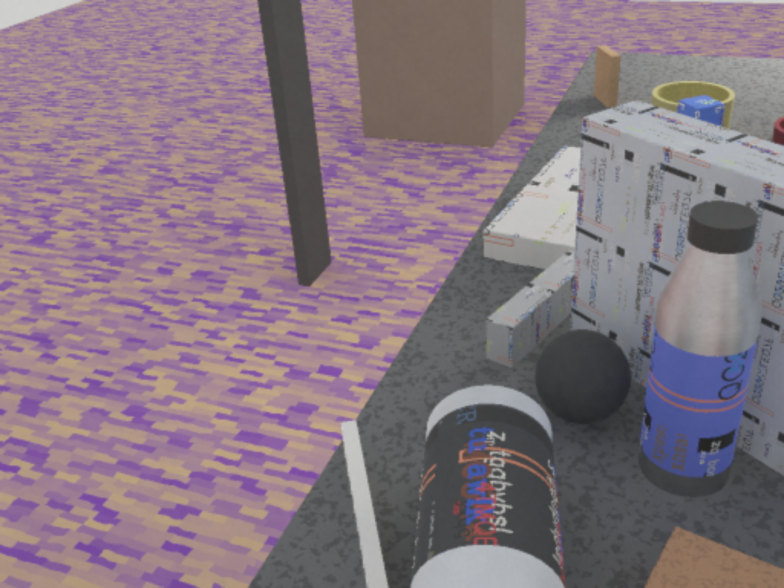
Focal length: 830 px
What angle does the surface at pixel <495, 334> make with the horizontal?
90°

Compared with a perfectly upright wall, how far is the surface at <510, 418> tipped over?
70°

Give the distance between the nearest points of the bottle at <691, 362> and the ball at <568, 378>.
1.7 centimeters

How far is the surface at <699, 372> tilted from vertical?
0°

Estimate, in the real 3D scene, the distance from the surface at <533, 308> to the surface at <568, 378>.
9.2 centimeters

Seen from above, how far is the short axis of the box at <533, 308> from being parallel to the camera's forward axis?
51°

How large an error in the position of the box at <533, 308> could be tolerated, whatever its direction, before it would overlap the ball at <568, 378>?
3.2 centimeters

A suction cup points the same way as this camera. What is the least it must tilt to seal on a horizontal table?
58°

